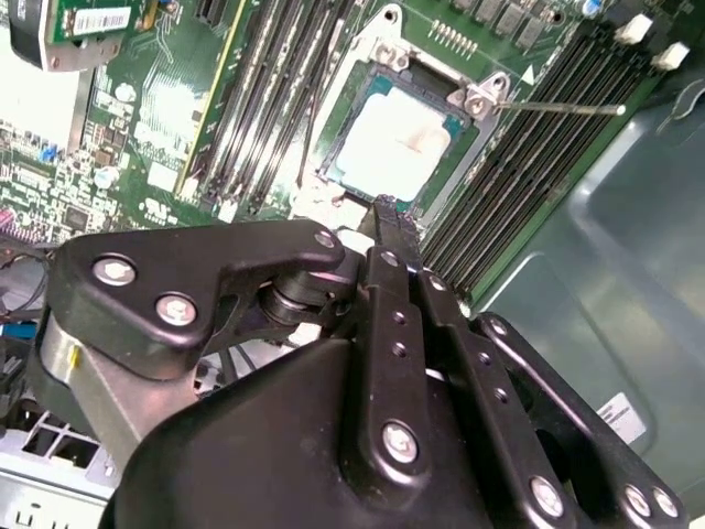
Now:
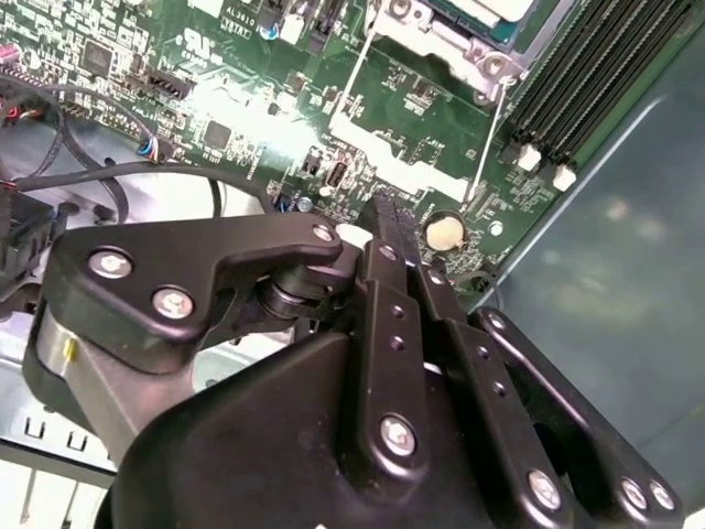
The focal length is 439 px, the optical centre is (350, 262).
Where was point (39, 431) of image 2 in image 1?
[27, 520]
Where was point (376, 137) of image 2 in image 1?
hidden
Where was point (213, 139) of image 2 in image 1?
hidden
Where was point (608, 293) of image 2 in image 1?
hidden
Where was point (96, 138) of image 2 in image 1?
hidden
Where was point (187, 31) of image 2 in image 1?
[148, 200]
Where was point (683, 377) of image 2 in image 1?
hidden
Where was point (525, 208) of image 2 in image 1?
hidden
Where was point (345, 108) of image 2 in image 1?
hidden
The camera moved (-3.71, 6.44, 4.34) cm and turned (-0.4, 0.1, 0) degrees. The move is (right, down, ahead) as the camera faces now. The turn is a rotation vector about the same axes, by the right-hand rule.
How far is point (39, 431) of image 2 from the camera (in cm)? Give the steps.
Same point in image 1: (27, 520)
Lens distortion: small
Corrected for the turn = (27, 520) rotated by (0.4, -0.1, 0) degrees = (27, 516)
Parallax in y = 516 − 431 = 85 px
Pixels from centre = 516 − 262 = 254 px
Depth = (focal length × move down − pixels from centre × move ahead) / parallax = (439 × 6.44 − 254 × 4.34) / 85 = (2827.16 − 1102.36) / 85 = 1724.8 / 85 = 20.3 cm
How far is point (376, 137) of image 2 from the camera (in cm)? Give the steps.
Same point in image 1: hidden, so can't triangulate
Estimated depth ≈ 20.7 cm
